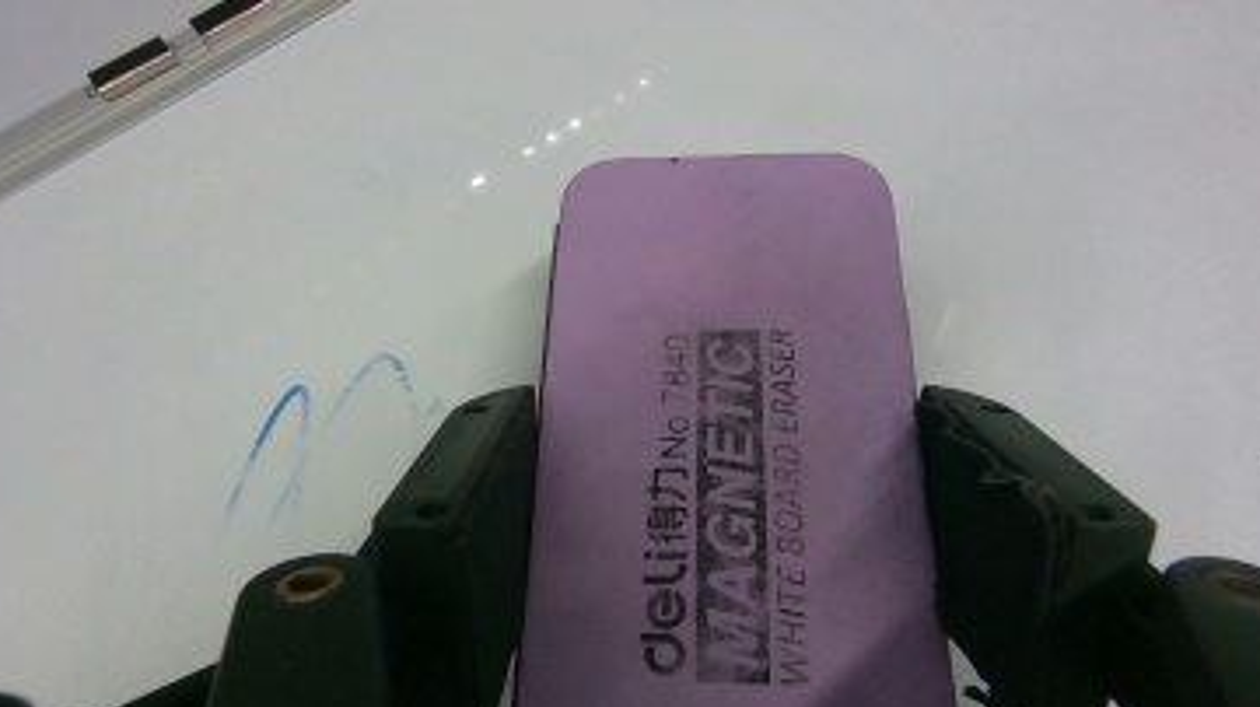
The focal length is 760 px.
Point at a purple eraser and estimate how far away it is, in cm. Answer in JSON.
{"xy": [733, 684], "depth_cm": 7.8}
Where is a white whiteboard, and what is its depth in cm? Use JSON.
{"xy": [1132, 148], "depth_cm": 15.0}
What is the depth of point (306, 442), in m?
0.134
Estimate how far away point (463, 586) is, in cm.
6.9
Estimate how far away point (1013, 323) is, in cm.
13.5
